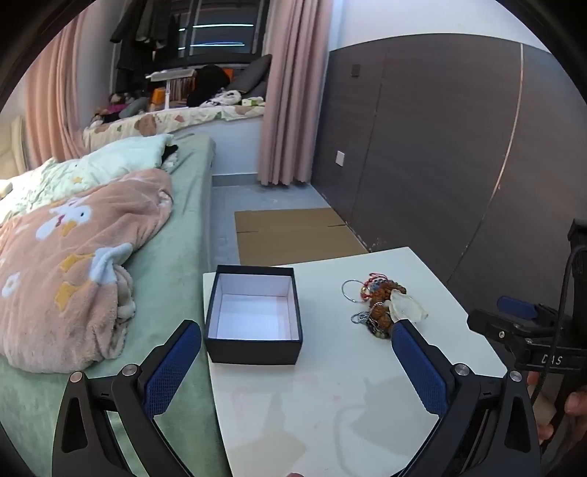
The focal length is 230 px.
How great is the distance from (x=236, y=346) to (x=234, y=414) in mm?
82

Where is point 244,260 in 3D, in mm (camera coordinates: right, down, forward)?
(-243, 24, 1070)

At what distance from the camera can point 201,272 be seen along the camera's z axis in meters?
0.401

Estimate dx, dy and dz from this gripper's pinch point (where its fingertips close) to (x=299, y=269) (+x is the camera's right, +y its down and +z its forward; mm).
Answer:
(7, -10, 269)

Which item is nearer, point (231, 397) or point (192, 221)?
point (231, 397)

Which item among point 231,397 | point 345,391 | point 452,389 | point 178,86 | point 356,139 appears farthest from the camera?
point 178,86

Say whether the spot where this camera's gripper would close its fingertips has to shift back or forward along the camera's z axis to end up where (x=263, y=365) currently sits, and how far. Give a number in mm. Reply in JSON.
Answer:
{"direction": "forward", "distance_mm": 122}

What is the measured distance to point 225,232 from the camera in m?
1.229

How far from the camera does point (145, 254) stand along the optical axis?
37.7 centimetres

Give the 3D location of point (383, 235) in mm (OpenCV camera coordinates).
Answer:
(449, -103, 1092)

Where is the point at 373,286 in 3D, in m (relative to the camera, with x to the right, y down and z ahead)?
(0.135, 0.054, 0.374)

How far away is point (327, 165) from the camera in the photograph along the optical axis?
1.565 metres

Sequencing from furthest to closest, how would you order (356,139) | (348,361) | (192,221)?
(356,139), (192,221), (348,361)

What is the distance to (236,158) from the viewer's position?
5.316ft

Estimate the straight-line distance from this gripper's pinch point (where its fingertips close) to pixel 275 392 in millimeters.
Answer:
158

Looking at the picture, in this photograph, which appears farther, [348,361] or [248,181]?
[248,181]

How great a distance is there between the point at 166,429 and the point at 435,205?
988 mm

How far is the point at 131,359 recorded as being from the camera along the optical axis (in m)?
0.216

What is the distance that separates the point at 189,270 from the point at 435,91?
40.62 inches

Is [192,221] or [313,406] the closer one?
[313,406]

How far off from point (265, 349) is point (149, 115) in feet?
5.825

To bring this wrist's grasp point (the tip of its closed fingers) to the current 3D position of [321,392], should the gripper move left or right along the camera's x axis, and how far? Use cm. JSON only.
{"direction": "right", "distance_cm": 3.1}

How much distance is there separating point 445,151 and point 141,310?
999 millimetres

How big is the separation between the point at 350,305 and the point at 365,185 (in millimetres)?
1005

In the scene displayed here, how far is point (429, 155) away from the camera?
725 mm

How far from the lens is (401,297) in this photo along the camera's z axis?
1.050 feet

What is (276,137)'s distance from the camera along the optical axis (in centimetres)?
145.5
